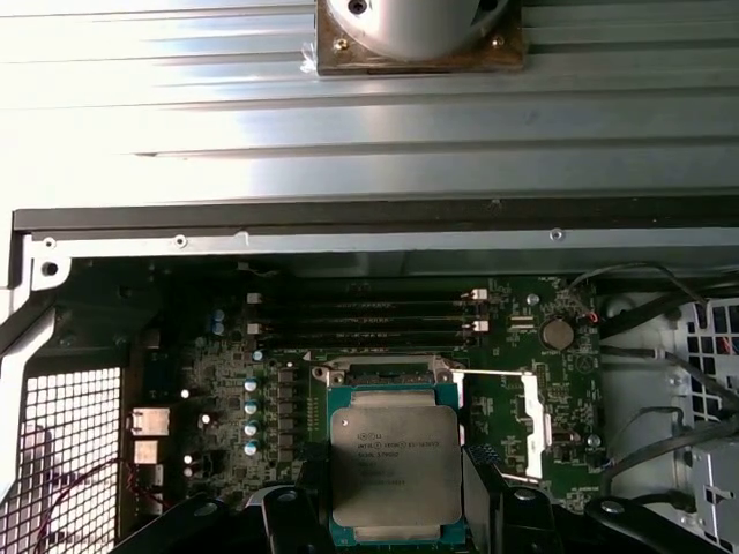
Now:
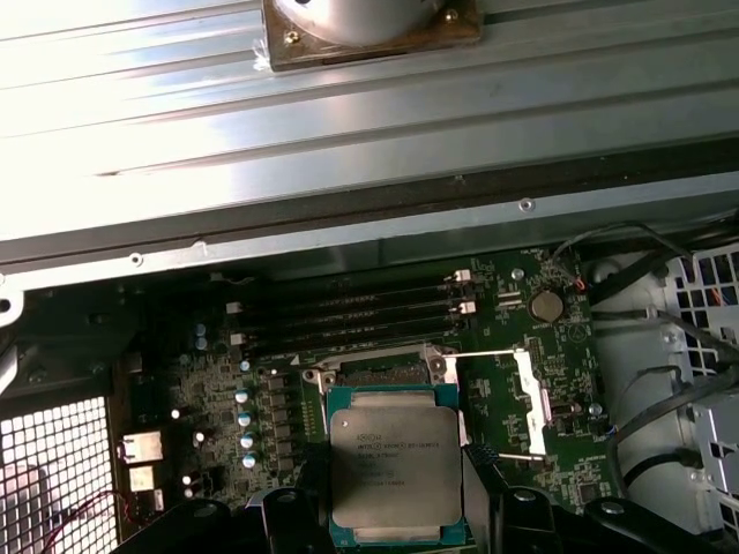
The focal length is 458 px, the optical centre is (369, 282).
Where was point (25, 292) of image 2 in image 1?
[73, 259]
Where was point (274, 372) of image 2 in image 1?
[287, 365]
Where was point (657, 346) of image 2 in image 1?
[661, 387]
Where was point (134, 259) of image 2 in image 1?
[179, 240]
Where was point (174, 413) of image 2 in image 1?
[184, 393]
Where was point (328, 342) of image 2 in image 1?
[341, 342]
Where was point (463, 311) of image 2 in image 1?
[476, 328]
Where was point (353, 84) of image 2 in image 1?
[395, 96]
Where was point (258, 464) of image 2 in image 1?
[258, 453]
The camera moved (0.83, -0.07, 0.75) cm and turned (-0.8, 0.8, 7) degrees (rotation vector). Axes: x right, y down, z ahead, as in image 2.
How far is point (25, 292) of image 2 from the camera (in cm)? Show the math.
In image 1: (73, 259)
Lens distortion: small
Corrected for the turn = (73, 259) rotated by (0.8, -0.8, -7) degrees = (63, 289)
Disparity in x = 63 − 25 = 38 px
Pixels from centre = 63 − 369 = -306 px
Depth = (focal length × move right − pixels from centre × move ahead) / disparity = (458 × 0.83 − (-306) × 0.75) / 38 = (380.14 − (-229.5)) / 38 = 609.64 / 38 = 16.0 cm
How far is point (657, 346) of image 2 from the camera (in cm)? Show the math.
In image 1: (661, 387)
Lens distortion: small
Corrected for the turn = (661, 387) rotated by (0.8, -0.8, -7) degrees = (661, 344)
Disparity in x = 661 − 657 = 4 px, too small to triangulate
Depth by eye ≈ 31.4 cm
